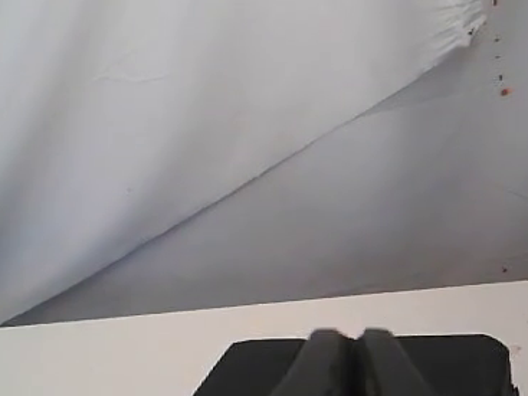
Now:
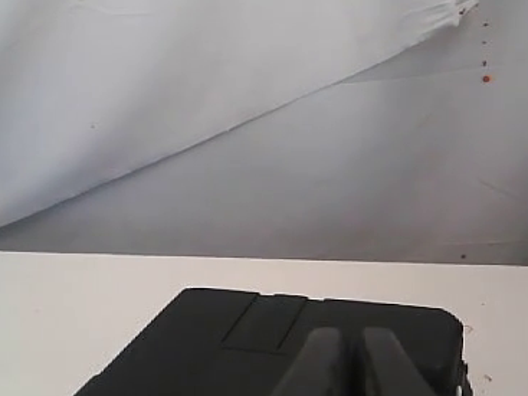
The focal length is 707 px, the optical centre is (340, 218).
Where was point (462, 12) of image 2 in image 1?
[471, 32]
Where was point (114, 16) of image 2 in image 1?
[137, 83]
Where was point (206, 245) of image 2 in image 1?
[251, 289]
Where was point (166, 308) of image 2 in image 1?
[216, 365]
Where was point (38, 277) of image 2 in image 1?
[94, 344]
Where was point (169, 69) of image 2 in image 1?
[194, 126]
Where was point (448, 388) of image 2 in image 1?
out of view
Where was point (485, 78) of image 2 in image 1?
[503, 91]
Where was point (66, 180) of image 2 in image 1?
[111, 244]
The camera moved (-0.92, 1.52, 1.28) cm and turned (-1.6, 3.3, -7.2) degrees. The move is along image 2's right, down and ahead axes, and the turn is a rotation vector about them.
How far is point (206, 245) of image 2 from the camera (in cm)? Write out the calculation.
In image 1: (251, 289)
Lens distortion: small
Without the rotation = (251, 289) rotated by (1.6, -3.3, 7.2) degrees = (203, 255)
Shift in y = 255 - 245 = 10 px
Pixels from centre = 255 - 218 = 37 px
Depth = (focal length * move down - pixels from centre * move ahead) / shift = (707 * 1.52 - 37 * 1.28) / 10 = (1074.64 - 47.36) / 10 = 1027.28 / 10 = 102.7 cm
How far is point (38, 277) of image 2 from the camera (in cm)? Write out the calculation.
In image 1: (94, 344)
Lens distortion: small
Without the rotation = (94, 344) rotated by (1.6, -3.3, 7.2) degrees = (36, 291)
Shift in y = 291 - 277 = 14 px
Pixels from centre = 291 - 218 = 73 px
Depth = (focal length * move down - pixels from centre * move ahead) / shift = (707 * 1.52 - 73 * 1.28) / 14 = (1074.64 - 93.44) / 14 = 981.2 / 14 = 70.1 cm
